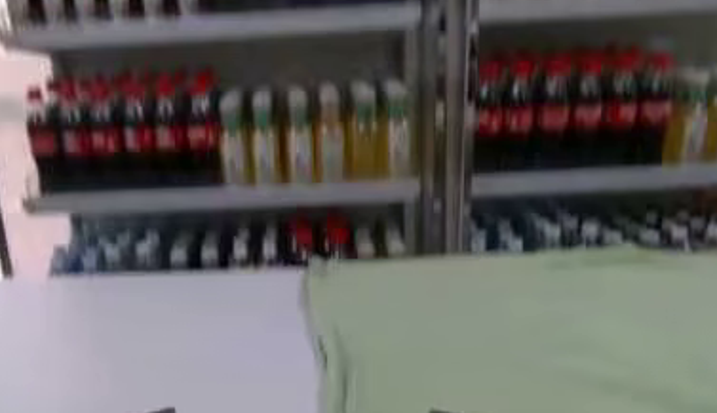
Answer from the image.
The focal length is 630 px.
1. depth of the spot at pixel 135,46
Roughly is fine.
About 160 cm
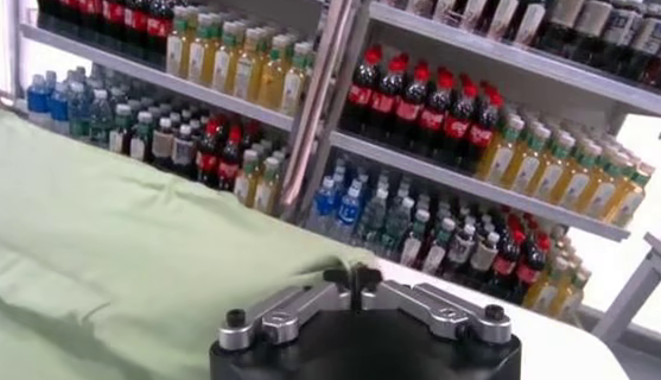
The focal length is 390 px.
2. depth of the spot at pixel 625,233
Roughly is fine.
About 107 cm
